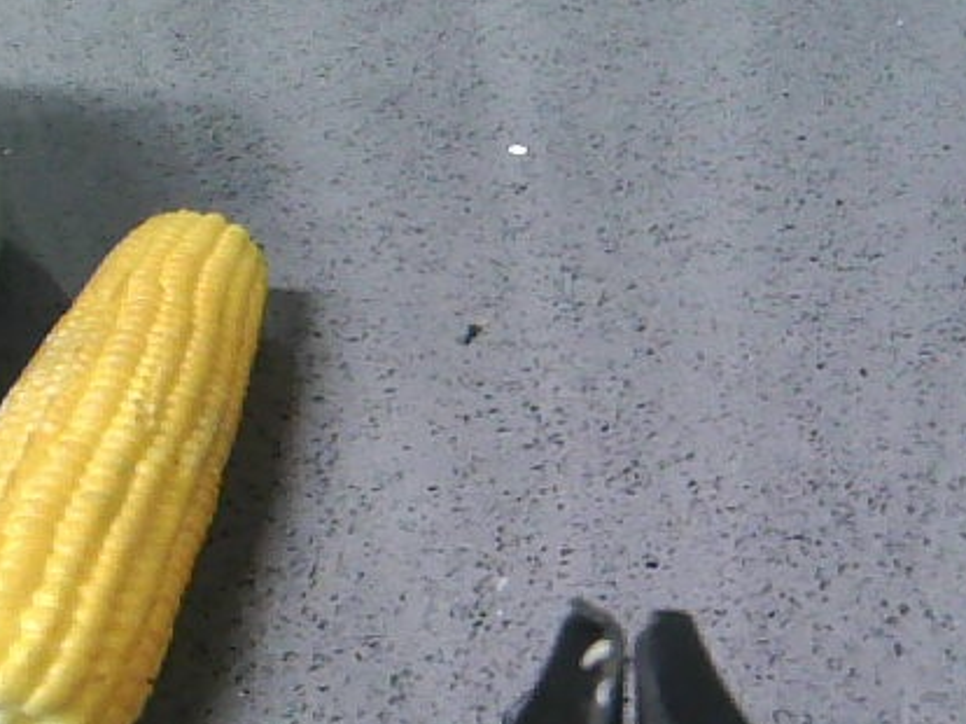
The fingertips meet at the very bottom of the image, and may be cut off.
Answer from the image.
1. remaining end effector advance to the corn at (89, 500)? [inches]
Approximately 4.4in.
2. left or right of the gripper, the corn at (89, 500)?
Left, judging by the image.
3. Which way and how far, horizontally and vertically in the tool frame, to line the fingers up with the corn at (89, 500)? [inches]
Move the gripper 4.3in left and 1.3in down.
